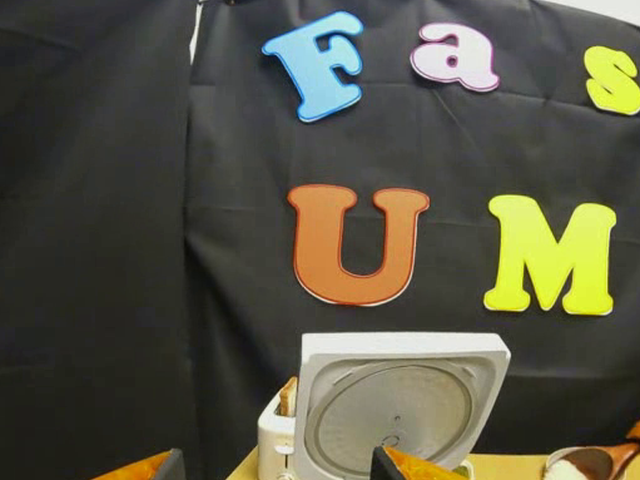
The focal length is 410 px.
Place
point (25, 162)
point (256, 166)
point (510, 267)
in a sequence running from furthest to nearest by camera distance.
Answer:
point (256, 166)
point (510, 267)
point (25, 162)

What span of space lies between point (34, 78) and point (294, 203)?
25.87 inches

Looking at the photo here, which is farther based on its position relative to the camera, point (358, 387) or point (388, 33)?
point (388, 33)

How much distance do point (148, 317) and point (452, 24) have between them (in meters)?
1.122

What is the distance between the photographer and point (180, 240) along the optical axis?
920 millimetres

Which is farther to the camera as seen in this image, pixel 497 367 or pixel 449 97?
pixel 449 97

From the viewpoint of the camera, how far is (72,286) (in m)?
0.652

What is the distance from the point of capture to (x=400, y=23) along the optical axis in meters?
0.901

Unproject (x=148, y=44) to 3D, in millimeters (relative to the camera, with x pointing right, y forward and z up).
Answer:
(-397, 797, 551)

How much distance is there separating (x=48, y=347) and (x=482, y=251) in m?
0.940

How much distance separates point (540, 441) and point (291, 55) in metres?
1.273

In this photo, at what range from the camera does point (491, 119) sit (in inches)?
33.99

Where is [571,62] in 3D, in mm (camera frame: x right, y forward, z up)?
(663, 800, 551)

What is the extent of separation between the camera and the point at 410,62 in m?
0.899

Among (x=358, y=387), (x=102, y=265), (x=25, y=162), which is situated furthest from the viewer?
(x=102, y=265)

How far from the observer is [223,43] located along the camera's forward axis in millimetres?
965

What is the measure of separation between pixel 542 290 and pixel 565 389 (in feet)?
0.929

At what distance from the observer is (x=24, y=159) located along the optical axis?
0.557 metres

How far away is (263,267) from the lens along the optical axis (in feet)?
3.082

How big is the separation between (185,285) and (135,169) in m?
0.341

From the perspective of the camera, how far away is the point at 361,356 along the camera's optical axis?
365 mm

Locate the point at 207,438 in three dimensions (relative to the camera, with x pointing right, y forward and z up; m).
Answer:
(-0.308, 0.946, -0.616)

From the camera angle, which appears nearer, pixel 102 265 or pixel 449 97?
pixel 102 265
